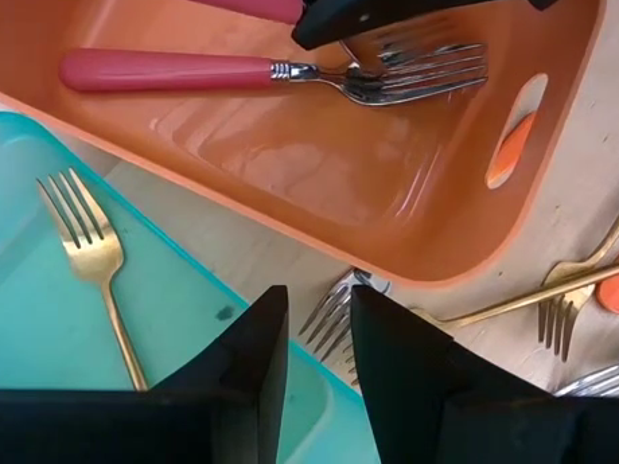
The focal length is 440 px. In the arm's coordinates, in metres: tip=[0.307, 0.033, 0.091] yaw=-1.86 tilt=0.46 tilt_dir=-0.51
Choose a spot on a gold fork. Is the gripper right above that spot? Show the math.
Gold fork: at (92, 265)
Where the gripper would land: (276, 287)
Gap right in the picture ≈ -0.085 m
Gap up in the picture ≈ 0.011 m
Picture right, in the arm's axes = (cos(yaw), sin(yaw)) = (cos(-1.86), sin(-1.86)) = (-0.285, -0.958)
Picture up, in the arm's axes = (-sin(yaw), cos(yaw)) = (0.958, -0.285)
Move = gap right × picture right + gap up × picture up = -0.085 × (-0.285, -0.958) + 0.011 × (0.958, -0.285) = (0.035, 0.078) m
Target = tip + move = (0.307, 0.033) + (0.035, 0.078) = (0.342, 0.111) m
Length of the move = √(0.035² + 0.078²) = 0.085 m
Lined up (within 0.02 m)? 0.085 ≥ 0.02, so no
